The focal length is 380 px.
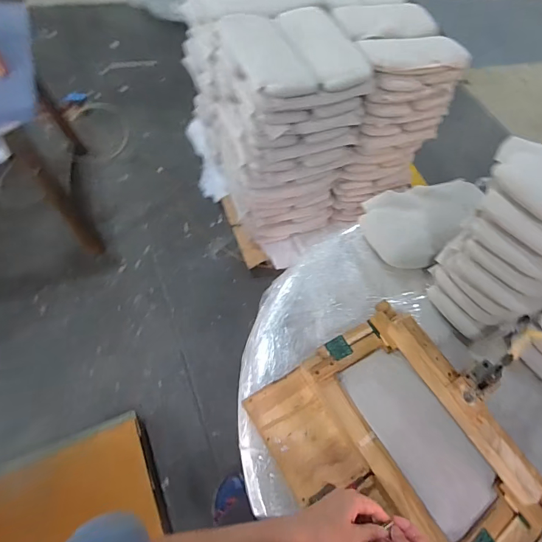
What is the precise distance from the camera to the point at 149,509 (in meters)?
1.367

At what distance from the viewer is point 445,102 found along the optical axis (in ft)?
5.038

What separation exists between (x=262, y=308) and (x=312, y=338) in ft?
0.488

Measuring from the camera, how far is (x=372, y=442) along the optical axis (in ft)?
2.315

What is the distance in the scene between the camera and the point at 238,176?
161.3cm

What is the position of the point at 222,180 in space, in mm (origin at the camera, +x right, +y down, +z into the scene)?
(-229, -477, 2105)

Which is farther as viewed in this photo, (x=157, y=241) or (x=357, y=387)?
(x=157, y=241)

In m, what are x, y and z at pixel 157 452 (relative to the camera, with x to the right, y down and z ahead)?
(-0.409, 0.690, 1.504)

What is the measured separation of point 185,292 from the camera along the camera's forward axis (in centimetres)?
186.5

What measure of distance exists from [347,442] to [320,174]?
46.87 inches

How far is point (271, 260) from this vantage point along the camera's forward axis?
1.903m

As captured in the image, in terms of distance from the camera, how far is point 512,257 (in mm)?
690

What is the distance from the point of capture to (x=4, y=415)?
1636 millimetres

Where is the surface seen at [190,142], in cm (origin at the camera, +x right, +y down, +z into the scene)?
(-45.1, -76.8, 242.9)

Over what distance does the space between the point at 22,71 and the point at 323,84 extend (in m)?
1.093

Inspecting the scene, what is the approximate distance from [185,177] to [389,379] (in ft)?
6.069

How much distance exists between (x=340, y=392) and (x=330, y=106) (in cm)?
103.8

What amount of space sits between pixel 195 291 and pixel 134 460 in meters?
0.738

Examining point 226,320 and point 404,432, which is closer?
point 404,432

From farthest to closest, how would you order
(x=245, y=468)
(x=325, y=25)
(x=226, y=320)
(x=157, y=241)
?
(x=157, y=241) > (x=226, y=320) > (x=325, y=25) > (x=245, y=468)

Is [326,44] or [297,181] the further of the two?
[297,181]

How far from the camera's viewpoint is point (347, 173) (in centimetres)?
172.4

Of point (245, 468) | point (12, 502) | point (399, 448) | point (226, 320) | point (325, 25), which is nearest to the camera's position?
point (399, 448)
